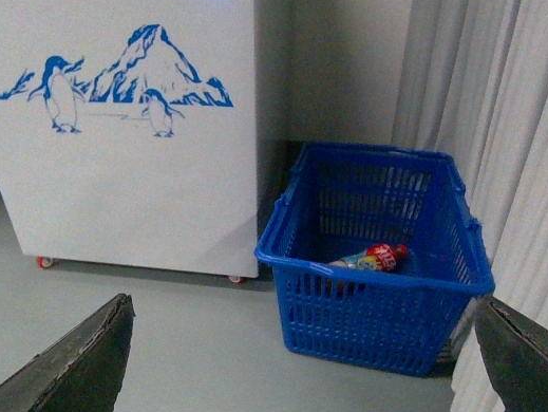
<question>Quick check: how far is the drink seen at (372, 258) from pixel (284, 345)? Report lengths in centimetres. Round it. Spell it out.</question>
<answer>Twenty-six centimetres</answer>
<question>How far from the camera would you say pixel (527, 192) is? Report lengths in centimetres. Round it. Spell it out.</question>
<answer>Forty-nine centimetres</answer>
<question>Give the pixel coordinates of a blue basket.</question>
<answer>(378, 297)</answer>
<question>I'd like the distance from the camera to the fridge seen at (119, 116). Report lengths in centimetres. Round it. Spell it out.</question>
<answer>Seventy-one centimetres</answer>
